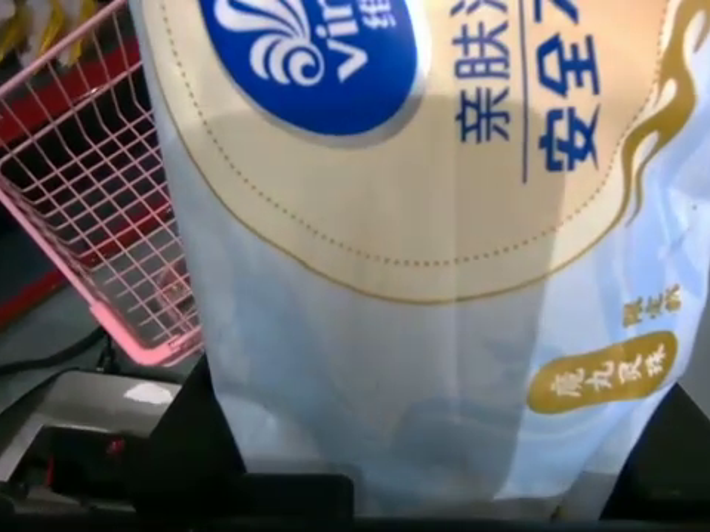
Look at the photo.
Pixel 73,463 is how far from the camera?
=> 0.914 metres
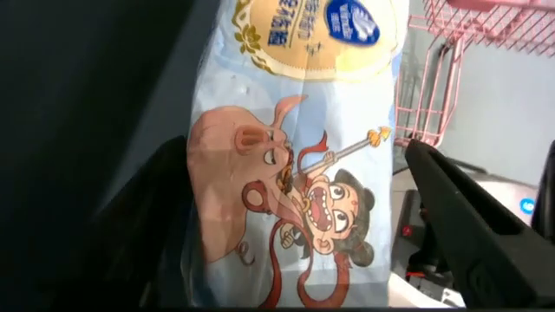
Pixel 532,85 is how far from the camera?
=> 1.083 metres
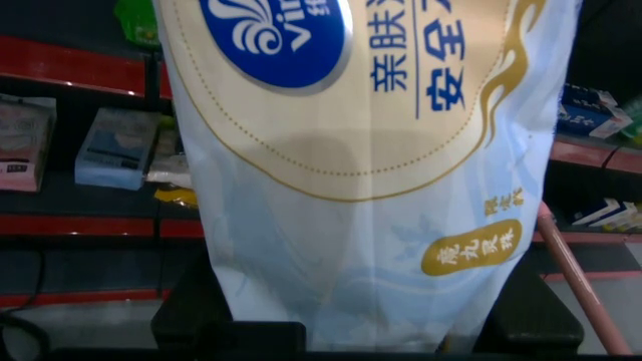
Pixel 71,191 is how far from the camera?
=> 0.610 metres
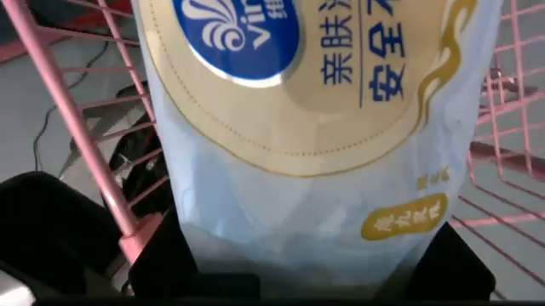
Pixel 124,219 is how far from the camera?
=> 0.155 metres
